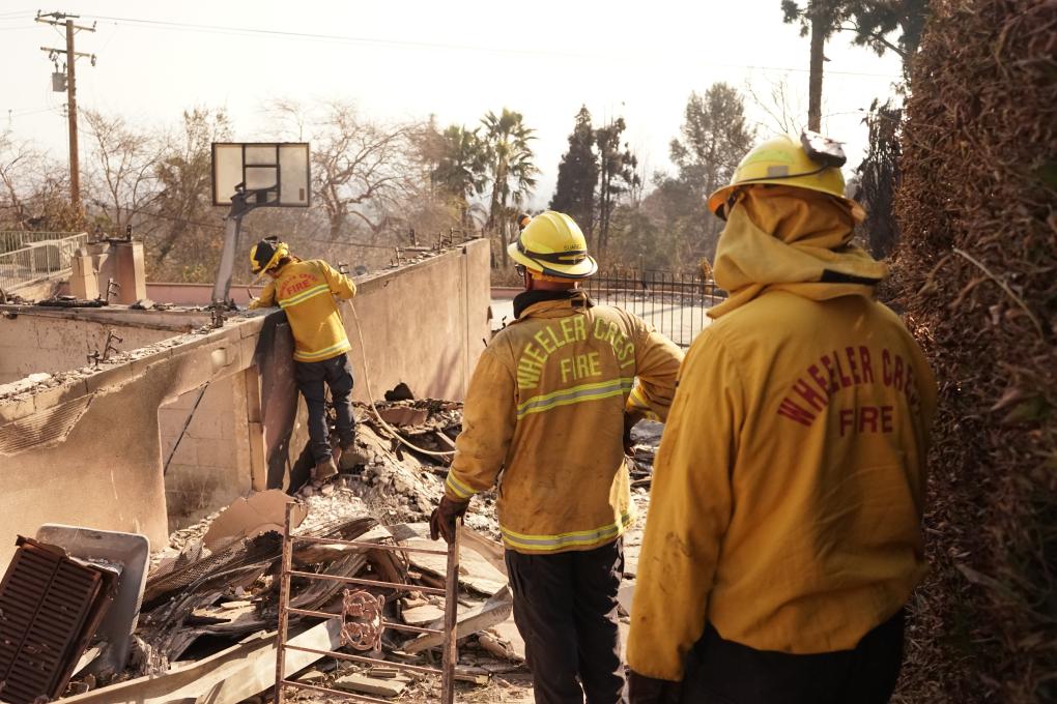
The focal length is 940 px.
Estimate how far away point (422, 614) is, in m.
5.488
